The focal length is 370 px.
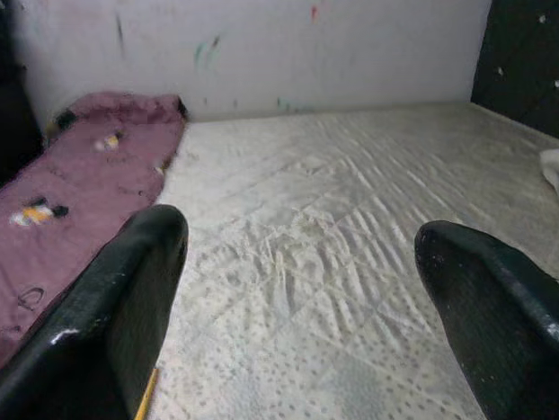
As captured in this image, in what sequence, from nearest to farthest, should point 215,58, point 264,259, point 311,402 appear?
1. point 311,402
2. point 264,259
3. point 215,58

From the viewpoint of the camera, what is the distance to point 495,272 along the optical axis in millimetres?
70

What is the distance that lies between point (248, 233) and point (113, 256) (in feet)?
2.339

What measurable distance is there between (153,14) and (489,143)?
1.229 m

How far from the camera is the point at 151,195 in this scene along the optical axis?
92.0 centimetres

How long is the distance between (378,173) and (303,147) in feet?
0.959

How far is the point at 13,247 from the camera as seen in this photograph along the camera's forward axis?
743 mm

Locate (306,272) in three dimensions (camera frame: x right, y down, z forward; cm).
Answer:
(4.9, 11.4, 66.4)

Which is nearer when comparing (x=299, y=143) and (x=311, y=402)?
(x=311, y=402)

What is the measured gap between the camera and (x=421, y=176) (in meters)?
0.981

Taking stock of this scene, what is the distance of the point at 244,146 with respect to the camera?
122.1 cm

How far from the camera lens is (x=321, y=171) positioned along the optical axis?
1028 mm

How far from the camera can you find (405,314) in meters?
0.570

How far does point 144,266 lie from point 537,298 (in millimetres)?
71

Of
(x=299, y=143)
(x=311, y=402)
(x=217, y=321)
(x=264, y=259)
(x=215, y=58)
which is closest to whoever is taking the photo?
(x=311, y=402)

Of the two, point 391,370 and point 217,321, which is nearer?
point 391,370

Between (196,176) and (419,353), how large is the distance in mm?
741

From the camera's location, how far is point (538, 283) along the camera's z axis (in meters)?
0.065

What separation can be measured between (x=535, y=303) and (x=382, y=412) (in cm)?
45.1

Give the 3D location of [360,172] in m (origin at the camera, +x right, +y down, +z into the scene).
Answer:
(0.224, -0.104, 1.013)

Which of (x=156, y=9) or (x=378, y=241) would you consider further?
(x=156, y=9)

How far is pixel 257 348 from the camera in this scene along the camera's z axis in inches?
20.83

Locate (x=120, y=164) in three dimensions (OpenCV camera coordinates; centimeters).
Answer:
(-46.2, -13.3, 106.4)
